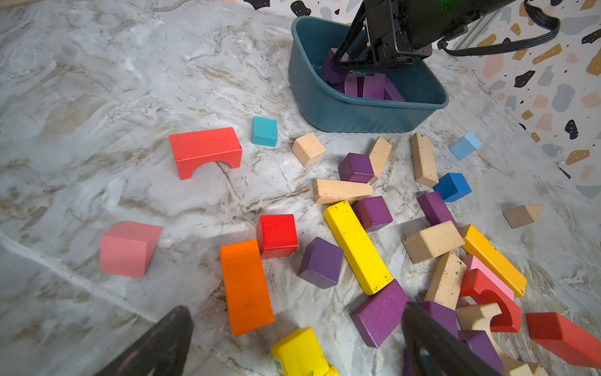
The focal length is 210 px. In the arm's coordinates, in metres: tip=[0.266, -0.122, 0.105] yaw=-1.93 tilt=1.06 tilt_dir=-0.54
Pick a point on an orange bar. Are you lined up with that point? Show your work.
Orange bar: at (245, 285)
Going straight down, the gripper lands at: (269, 320)
Gap right in the image: about -0.019 m
Gap up in the image: about 0.020 m
Image right, in the arm's axes = (cos(yaw), sin(yaw)) = (cos(-1.93), sin(-1.93)) = (-0.352, -0.936)
Image up, in the arm's axes = (-sin(yaw), cos(yaw)) = (0.936, -0.352)
Move = gap right * image right + gap up * image up = -0.019 * (-0.352, -0.936) + 0.020 * (0.936, -0.352) = (0.025, 0.011) m
Goal = tip + move = (0.266, -0.122) + (0.025, 0.011) = (0.291, -0.111) m
Length of the move = sqrt(0.025^2 + 0.011^2) = 0.027 m
Lined up (within 0.02 m)? 0.027 >= 0.02, so no
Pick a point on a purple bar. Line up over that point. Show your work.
Purple bar: at (378, 313)
Going straight down, the gripper lands at: (269, 320)
Gap right in the image: about 0.102 m
Gap up in the image: about 0.007 m
Image right, in the arm's axes = (cos(yaw), sin(yaw)) = (cos(-1.93), sin(-1.93)) = (-0.352, -0.936)
Image up, in the arm's axes = (-sin(yaw), cos(yaw)) = (0.936, -0.352)
Move = gap right * image right + gap up * image up = 0.102 * (-0.352, -0.936) + 0.007 * (0.936, -0.352) = (-0.029, -0.098) m
Goal = tip + move = (0.266, -0.122) + (-0.029, -0.098) = (0.237, -0.220) m
Length of the move = sqrt((-0.029)^2 + (-0.098)^2) = 0.102 m
Lined up before the move (within 0.02 m)? 0.102 >= 0.02, so no
